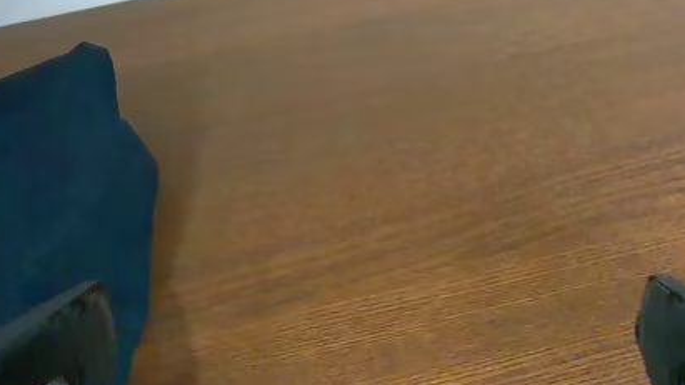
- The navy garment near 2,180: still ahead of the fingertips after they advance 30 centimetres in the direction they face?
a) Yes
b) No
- b) No
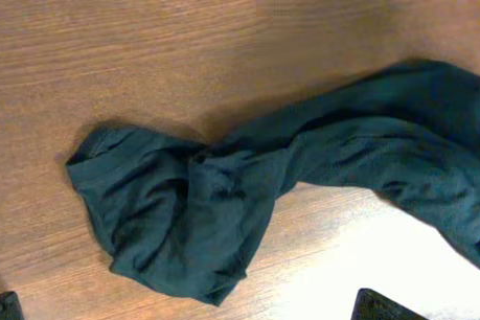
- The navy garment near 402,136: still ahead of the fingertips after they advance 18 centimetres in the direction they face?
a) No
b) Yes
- b) Yes
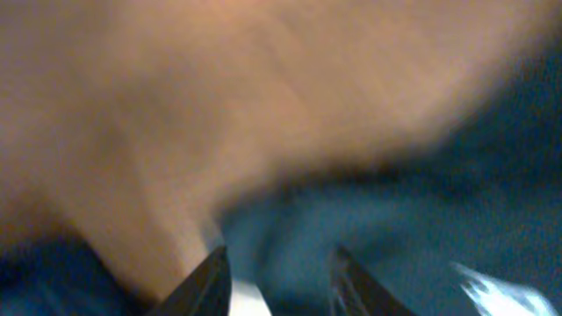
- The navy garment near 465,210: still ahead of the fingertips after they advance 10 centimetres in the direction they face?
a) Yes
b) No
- b) No
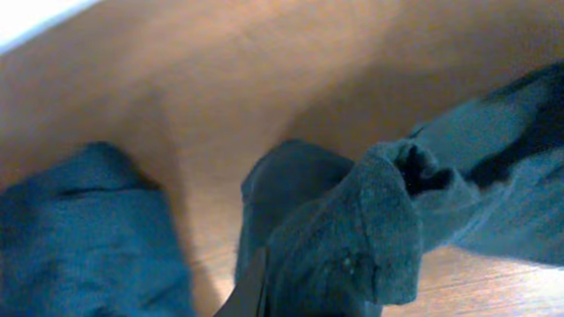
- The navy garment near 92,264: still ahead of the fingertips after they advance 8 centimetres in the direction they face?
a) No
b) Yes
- b) Yes
